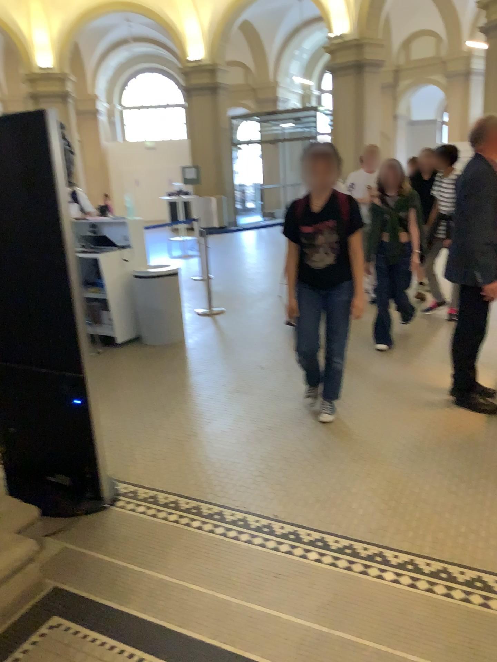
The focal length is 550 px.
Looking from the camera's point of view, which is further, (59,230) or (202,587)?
(59,230)

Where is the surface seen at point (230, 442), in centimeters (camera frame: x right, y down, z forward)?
(-11, 67, 325)

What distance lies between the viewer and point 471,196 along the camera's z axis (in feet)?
10.1

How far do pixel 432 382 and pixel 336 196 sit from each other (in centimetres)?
165

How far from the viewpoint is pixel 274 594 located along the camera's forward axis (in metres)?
2.06

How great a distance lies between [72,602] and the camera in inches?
81.8

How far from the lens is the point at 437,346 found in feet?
15.4

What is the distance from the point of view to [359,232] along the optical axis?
3.55 m

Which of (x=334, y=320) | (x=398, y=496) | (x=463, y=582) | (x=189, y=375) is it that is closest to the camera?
(x=463, y=582)

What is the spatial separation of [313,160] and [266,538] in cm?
198

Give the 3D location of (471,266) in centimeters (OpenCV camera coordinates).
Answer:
(128, -36, 317)

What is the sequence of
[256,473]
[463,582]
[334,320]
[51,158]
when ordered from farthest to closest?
[334,320] → [256,473] → [51,158] → [463,582]

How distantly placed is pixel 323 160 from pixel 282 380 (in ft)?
5.80

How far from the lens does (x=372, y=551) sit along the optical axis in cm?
226

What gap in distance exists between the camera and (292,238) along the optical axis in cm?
324

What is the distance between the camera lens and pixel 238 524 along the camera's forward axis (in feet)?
8.13

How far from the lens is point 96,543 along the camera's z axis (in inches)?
94.9

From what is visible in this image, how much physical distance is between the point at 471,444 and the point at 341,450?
71cm

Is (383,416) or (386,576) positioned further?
(383,416)

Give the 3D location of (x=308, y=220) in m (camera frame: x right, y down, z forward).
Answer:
(0.34, -0.63, 3.16)

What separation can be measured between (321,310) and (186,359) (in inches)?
67.8

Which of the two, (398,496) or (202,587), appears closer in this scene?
(202,587)

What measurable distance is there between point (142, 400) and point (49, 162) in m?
1.99
